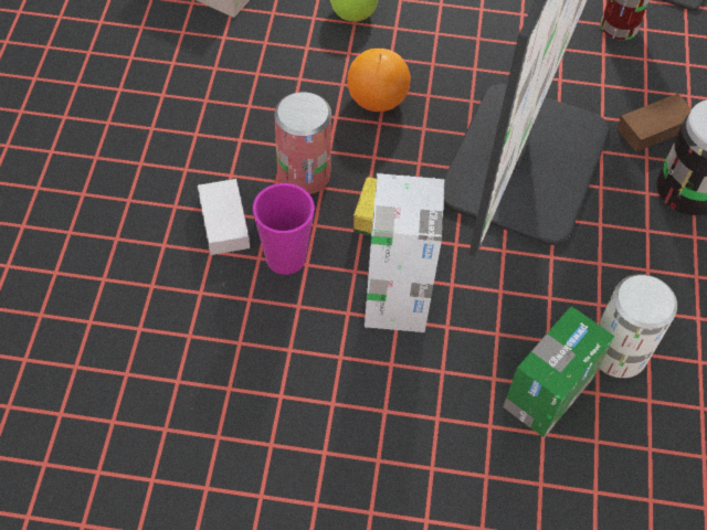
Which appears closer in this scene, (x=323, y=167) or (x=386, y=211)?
(x=386, y=211)

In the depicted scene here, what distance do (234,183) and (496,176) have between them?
1.318 feet

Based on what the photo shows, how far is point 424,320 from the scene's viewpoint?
1.166 m

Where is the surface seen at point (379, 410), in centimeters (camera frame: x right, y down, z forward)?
(2.8, 15.9, 113.6)

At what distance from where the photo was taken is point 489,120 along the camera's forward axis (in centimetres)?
134.8

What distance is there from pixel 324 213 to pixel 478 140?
0.225 m

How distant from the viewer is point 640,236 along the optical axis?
1.269 metres

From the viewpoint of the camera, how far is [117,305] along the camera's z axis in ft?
3.925

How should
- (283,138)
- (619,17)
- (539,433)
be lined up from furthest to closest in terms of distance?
1. (619,17)
2. (283,138)
3. (539,433)

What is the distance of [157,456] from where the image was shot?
110.0cm

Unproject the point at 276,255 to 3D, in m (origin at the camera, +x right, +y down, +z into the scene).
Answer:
(-0.087, -0.011, 1.185)

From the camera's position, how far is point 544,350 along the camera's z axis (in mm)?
1071

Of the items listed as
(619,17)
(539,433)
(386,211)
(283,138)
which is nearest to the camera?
(386,211)

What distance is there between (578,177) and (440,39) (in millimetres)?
291

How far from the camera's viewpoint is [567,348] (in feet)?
3.520

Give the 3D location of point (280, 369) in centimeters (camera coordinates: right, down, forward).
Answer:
(-8.2, 11.6, 115.9)

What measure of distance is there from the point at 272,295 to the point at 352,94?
0.975ft

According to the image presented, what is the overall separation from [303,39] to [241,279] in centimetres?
39.4

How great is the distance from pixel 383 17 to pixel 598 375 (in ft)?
1.970

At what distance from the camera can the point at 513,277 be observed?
123.2 cm

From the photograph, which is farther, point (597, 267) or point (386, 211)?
point (597, 267)

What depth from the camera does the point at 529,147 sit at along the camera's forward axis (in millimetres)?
1326
